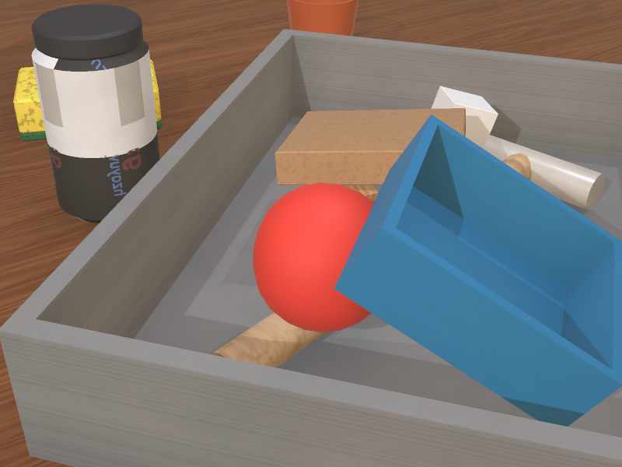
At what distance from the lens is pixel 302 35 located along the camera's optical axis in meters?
0.645

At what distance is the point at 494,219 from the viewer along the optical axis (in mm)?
407

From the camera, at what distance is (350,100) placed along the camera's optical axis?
66.3 cm

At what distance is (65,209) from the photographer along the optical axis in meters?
0.543

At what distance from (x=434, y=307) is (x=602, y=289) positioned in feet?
0.324

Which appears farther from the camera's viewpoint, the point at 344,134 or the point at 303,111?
the point at 303,111

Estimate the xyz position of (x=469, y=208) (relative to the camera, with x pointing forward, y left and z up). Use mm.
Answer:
(408, -80, 13)

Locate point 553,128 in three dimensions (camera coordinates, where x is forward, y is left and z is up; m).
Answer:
(0.628, -0.190, 0.082)

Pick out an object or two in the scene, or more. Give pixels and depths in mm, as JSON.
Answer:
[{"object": "jar", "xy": [95, 104], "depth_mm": 492}]

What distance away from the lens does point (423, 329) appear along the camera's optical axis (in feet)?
1.094

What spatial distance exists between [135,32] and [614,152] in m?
0.373

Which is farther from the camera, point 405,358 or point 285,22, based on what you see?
point 285,22

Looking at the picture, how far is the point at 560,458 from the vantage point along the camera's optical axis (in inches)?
11.26

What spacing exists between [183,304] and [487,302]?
8.18 inches

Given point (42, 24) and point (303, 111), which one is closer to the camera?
point (42, 24)

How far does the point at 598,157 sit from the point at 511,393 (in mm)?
347

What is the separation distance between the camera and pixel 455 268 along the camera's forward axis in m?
0.316

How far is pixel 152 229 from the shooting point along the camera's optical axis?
1.448 feet
